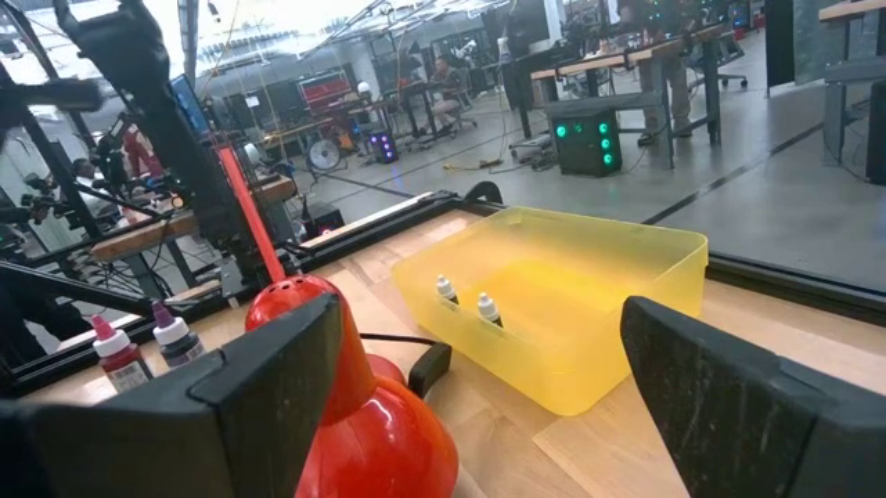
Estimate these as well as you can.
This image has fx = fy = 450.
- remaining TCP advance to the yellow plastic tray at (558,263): 0.380 meters
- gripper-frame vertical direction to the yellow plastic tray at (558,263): down
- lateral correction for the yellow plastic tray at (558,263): right
